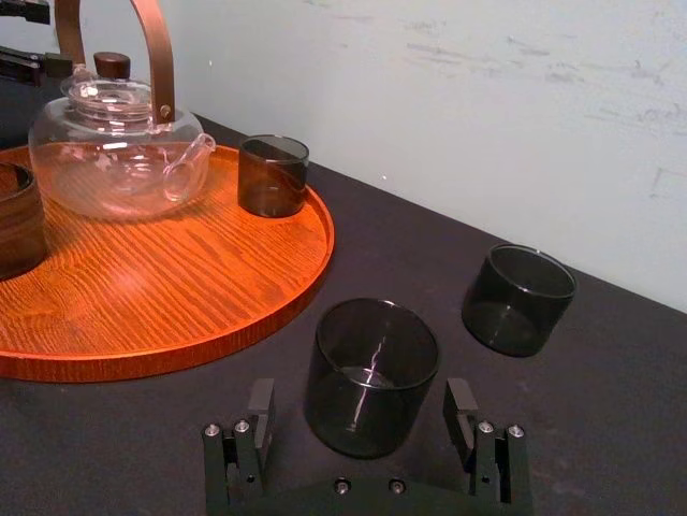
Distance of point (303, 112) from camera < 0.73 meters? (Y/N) Y
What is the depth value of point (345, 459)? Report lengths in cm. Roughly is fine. About 22 centimeters
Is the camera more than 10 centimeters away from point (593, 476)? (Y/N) Y
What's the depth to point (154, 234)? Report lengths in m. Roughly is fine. About 0.36 meters
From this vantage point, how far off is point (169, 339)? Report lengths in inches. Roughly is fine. About 10 inches
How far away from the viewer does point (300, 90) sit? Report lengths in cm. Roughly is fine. About 54 centimeters
